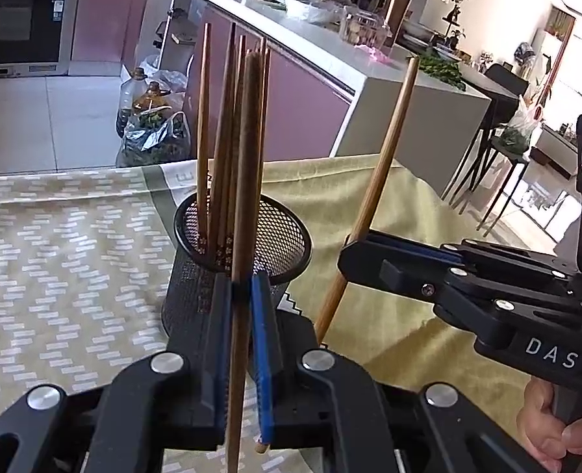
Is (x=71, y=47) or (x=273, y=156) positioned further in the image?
(x=71, y=47)

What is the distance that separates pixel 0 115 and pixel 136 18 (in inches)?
38.60

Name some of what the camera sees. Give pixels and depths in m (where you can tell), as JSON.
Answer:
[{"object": "dark chopstick", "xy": [245, 177]}, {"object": "floor", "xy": [84, 124], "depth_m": 1.740}]

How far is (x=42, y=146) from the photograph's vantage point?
1.50 m

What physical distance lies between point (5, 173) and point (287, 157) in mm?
1177

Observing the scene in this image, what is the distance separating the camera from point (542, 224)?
3.61 m

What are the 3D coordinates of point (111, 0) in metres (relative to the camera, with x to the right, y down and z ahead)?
(-1.035, -1.371, 1.878)

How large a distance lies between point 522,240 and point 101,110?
11.137 ft

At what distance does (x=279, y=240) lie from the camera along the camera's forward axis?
28.4 centimetres

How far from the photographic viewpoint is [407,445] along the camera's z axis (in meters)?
0.07

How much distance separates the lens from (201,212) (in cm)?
25.8

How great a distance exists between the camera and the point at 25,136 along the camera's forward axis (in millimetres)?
1505

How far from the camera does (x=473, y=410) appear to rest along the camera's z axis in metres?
0.07

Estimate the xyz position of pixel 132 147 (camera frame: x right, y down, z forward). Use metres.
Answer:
(-0.583, -0.320, 1.365)

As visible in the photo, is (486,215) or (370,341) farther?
(486,215)

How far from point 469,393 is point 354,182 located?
1.070 feet

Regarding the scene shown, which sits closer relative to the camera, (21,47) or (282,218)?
(282,218)

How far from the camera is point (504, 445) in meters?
0.06
